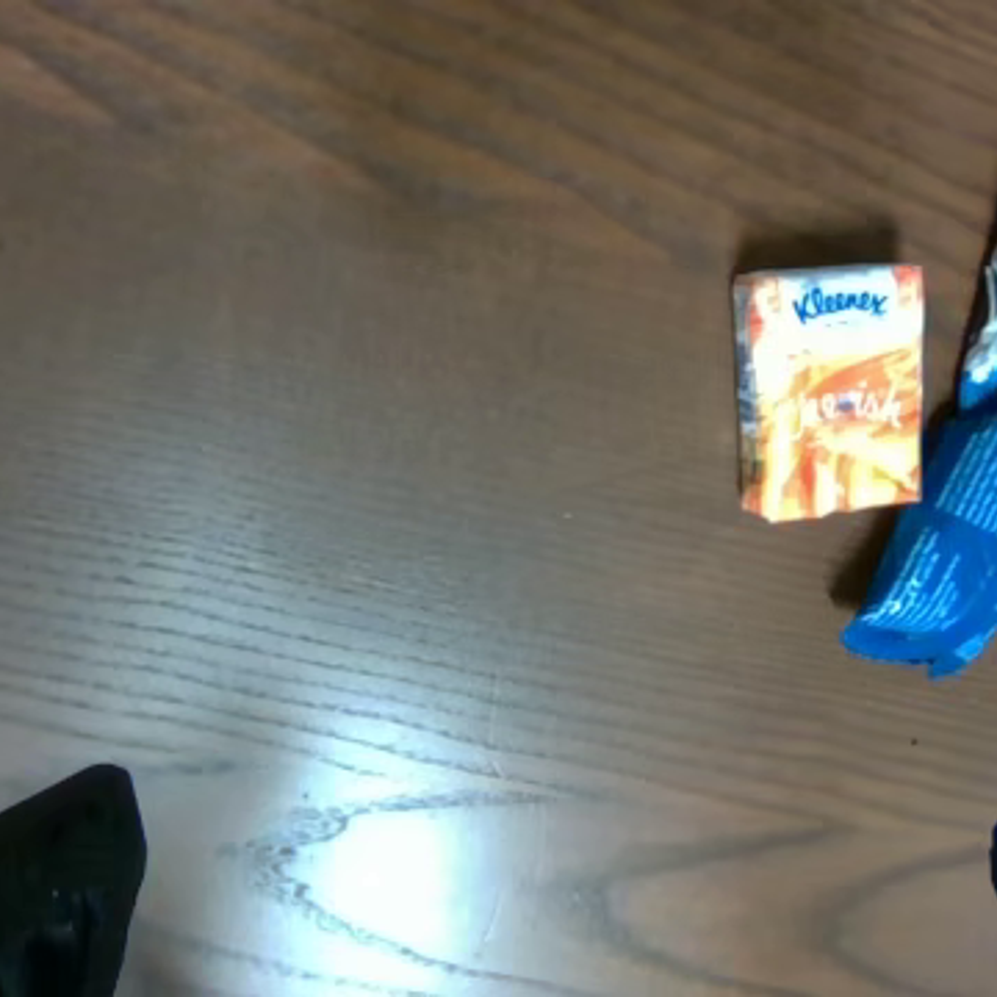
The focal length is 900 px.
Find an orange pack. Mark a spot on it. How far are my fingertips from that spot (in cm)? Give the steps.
Where the fingertips would meet: pixel (555, 818), depth: about 9.5 cm
Orange pack: pixel (829, 319), depth: about 25.9 cm
Forward = object depth - fingertip depth = 25.9 - 9.5 = 16.4 cm
Right of the fingertips: about 7.7 cm
Down from the fingertips: about -8.6 cm
Total distance = sqrt(forward^2 + right^2 + down^2) = sqrt(16.4^2 + 7.7^2 + (-8.6)^2) = 20.1 cm
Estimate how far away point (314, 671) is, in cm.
28.6
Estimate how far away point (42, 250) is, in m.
0.24
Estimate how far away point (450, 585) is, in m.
0.29
